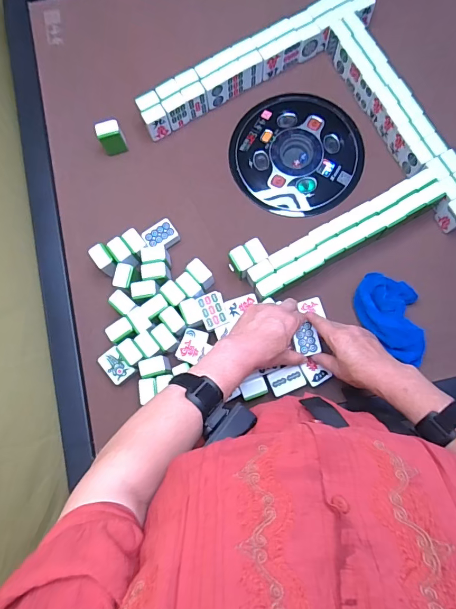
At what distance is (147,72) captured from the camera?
740 mm

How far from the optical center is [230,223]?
2.148 feet

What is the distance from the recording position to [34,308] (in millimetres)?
621

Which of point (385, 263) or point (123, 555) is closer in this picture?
point (123, 555)

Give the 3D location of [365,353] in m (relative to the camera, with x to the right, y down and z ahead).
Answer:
(0.180, 0.064, 0.490)

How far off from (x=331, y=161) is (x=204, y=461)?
56.0 centimetres

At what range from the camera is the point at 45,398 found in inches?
23.19

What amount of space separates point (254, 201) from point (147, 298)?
0.811 ft

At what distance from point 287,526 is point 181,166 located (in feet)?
1.991

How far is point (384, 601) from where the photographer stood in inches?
7.79

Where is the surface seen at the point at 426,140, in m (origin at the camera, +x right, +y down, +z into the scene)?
(0.320, -0.264, 0.615)

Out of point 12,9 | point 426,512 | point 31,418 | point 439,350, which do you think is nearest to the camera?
point 426,512

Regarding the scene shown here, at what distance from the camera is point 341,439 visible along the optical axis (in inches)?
12.07

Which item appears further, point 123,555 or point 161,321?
point 161,321

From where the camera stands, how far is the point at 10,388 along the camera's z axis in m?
0.515

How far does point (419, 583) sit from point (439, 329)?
518mm

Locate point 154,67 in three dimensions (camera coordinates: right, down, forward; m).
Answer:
(-0.140, -0.449, 0.743)

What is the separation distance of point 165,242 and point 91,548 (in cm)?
45.5

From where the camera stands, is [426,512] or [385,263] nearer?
[426,512]

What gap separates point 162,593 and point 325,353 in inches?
15.47

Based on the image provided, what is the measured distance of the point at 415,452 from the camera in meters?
0.296

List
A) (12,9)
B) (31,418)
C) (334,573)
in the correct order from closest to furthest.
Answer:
(334,573) → (31,418) → (12,9)

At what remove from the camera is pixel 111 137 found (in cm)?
65.4
